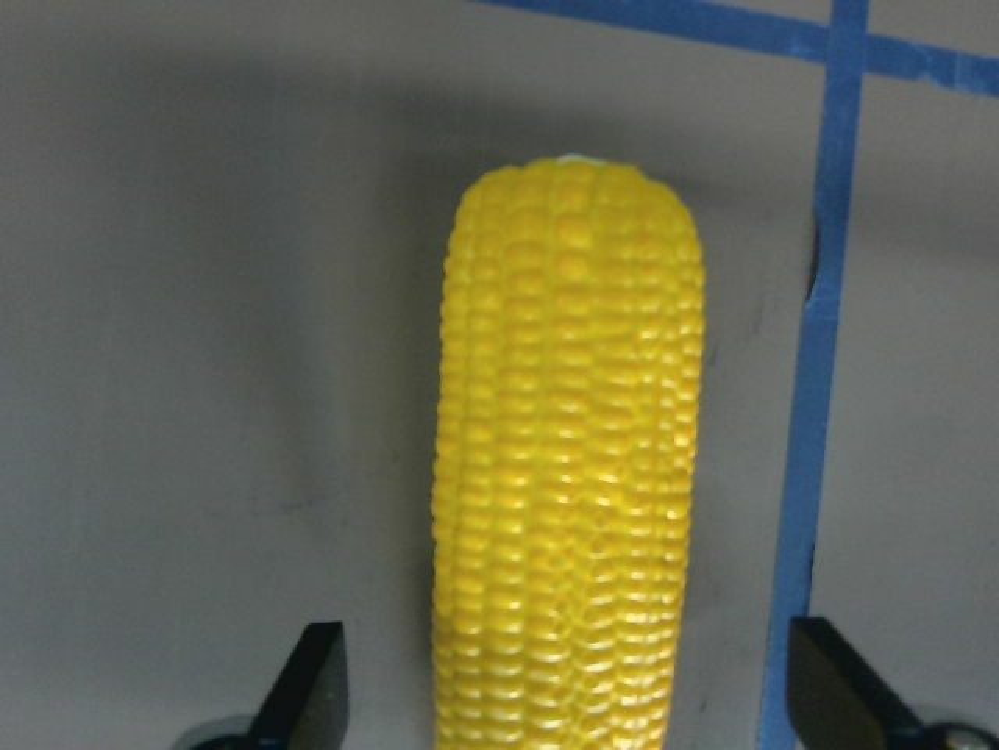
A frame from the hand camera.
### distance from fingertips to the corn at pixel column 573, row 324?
7.7 cm.

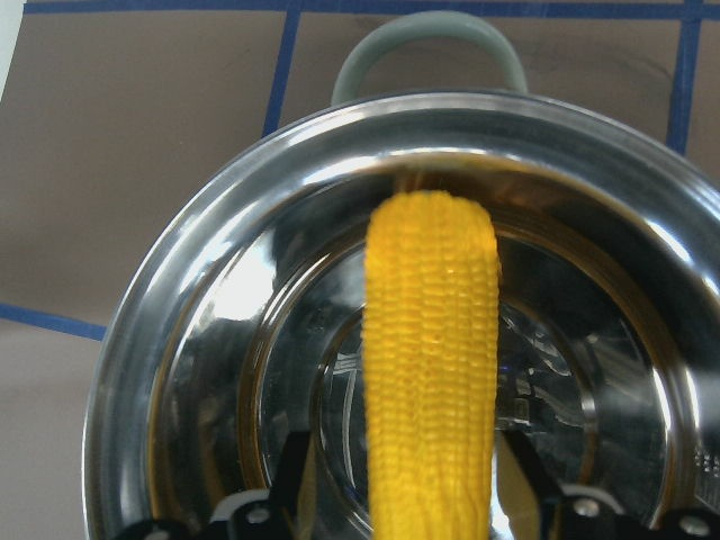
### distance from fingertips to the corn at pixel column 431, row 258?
7.5 cm.

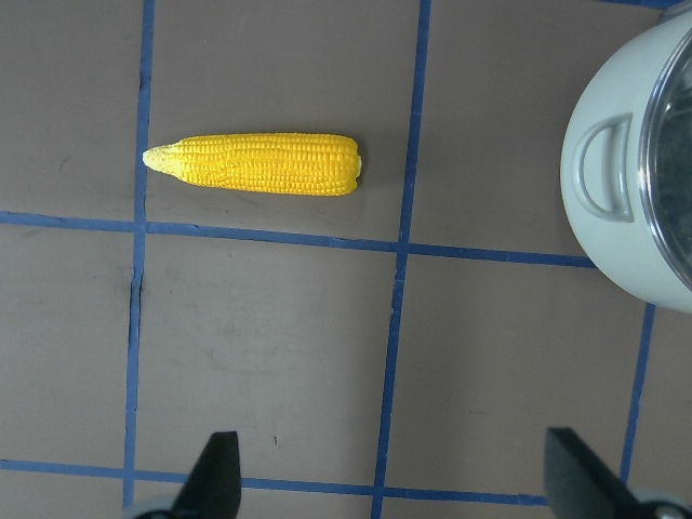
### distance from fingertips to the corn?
28.9 cm.

